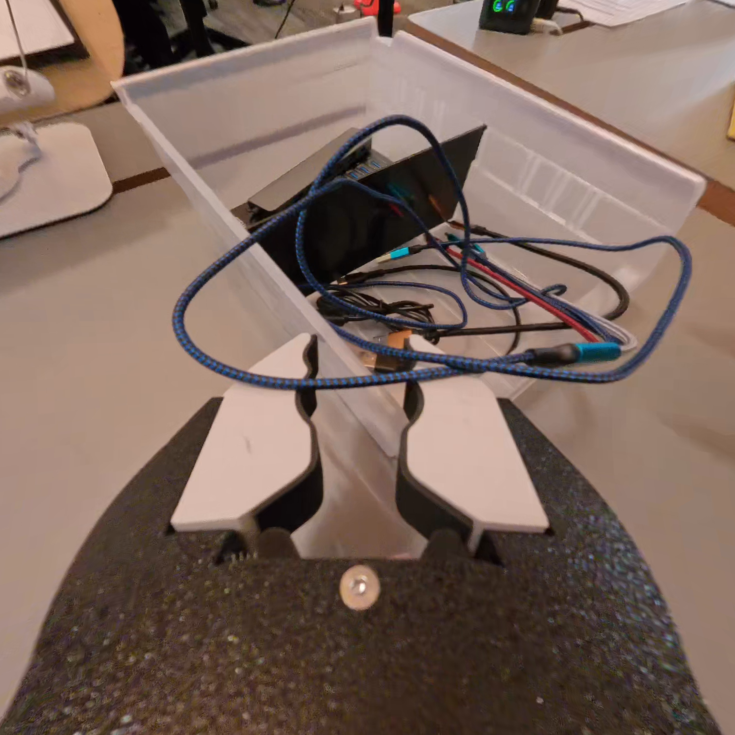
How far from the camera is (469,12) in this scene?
0.517m

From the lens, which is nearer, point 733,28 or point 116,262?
point 116,262

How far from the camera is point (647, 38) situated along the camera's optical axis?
0.492 metres

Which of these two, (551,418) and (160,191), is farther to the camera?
(160,191)

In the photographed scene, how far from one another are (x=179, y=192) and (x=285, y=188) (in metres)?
0.138

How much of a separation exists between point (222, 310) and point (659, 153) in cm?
46.4

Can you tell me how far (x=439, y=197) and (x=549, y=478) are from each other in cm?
24.5

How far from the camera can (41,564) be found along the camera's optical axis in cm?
16.5

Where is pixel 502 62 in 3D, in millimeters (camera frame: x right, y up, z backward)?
(179, 409, -433)

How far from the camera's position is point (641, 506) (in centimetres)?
19.1

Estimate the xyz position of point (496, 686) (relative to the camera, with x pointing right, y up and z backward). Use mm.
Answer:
(16, -39, -41)

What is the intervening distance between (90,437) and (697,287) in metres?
0.465

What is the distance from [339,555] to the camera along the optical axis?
6.83 inches

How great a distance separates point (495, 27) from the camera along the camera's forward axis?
480 millimetres

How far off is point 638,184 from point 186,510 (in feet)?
0.875

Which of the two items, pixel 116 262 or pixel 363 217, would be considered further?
pixel 116 262

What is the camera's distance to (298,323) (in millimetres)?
149

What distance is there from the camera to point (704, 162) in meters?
0.336

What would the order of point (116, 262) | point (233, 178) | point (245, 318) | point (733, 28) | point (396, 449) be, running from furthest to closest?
point (733, 28) → point (233, 178) → point (116, 262) → point (245, 318) → point (396, 449)

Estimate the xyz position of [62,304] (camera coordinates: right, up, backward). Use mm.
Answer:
(-232, 48, -242)

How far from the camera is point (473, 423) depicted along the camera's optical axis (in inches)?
3.31

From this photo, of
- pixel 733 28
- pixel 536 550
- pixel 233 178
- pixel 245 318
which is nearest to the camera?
pixel 536 550

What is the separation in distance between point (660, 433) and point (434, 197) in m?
0.226
